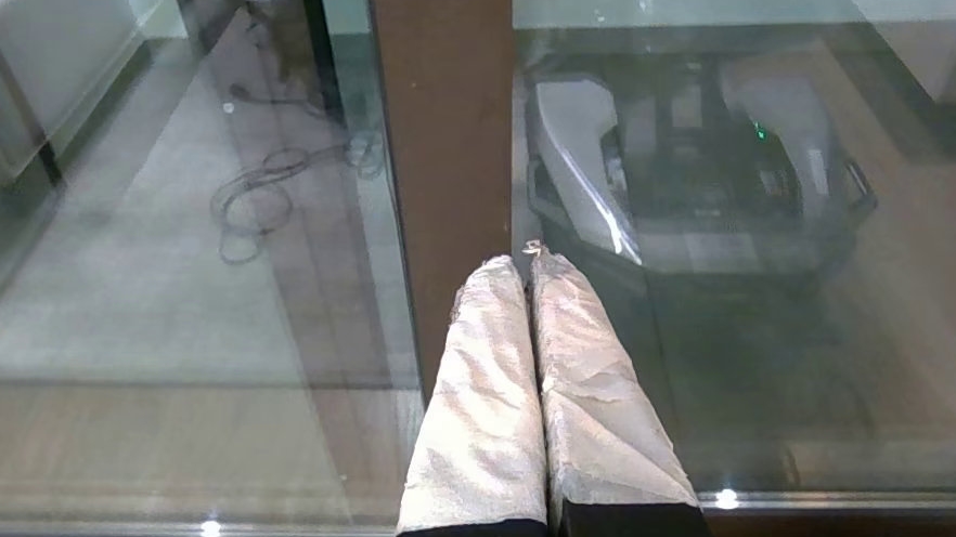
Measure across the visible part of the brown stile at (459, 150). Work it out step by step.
Actual size: about 8.2 cm
Edges: (389, 159), (511, 145)
Apparent size = sqrt((511 - 389)^2 + (159 - 145)^2) = 123 px
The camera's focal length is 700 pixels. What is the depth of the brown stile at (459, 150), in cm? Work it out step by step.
Distance from the camera = focal length * actual size / apparent size = 700 * 8.2 / 123 = 46.7 cm
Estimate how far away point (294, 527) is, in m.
0.969
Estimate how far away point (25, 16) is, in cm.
44.1
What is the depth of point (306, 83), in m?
0.473
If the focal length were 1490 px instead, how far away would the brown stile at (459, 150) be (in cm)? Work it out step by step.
Distance from the camera = focal length * actual size / apparent size = 1490 * 8.2 / 123 = 99.3 cm
